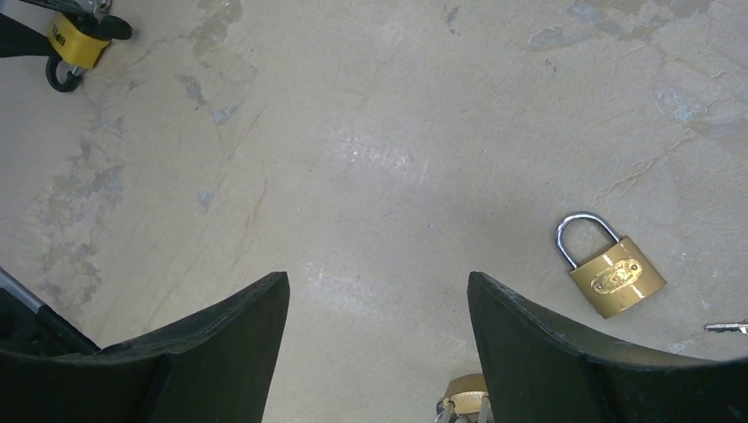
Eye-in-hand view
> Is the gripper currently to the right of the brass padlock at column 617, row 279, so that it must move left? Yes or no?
no
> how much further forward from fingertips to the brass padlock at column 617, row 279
33 millimetres in the pointing direction.
